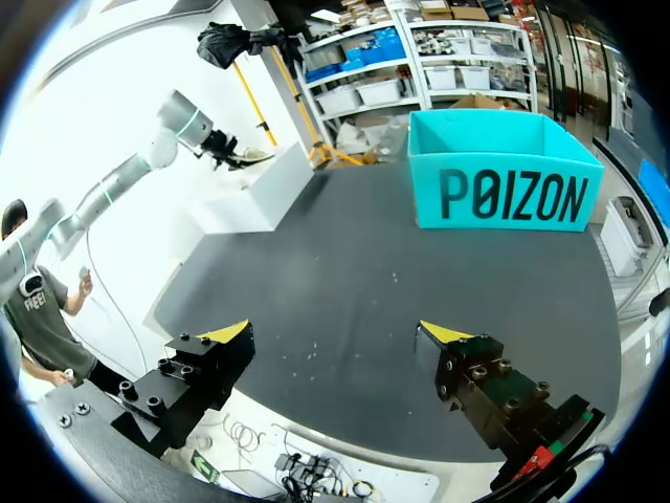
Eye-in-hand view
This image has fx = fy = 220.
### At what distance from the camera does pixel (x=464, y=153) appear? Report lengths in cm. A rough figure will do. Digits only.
27

